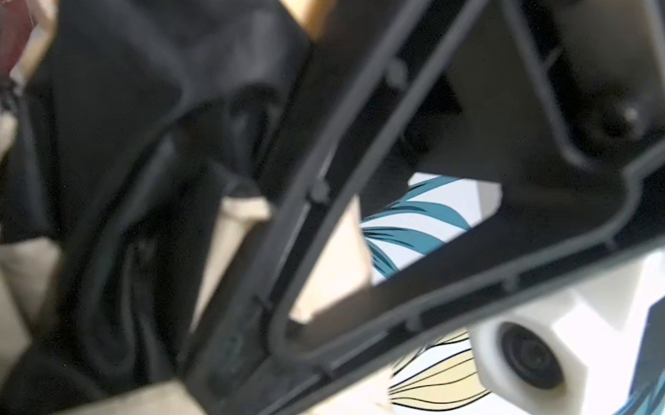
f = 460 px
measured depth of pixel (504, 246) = 7.3 centimeters
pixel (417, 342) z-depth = 6.9 centimeters
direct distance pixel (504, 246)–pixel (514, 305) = 0.9 centimeters
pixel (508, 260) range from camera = 7.0 centimeters
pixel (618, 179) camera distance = 7.0 centimeters
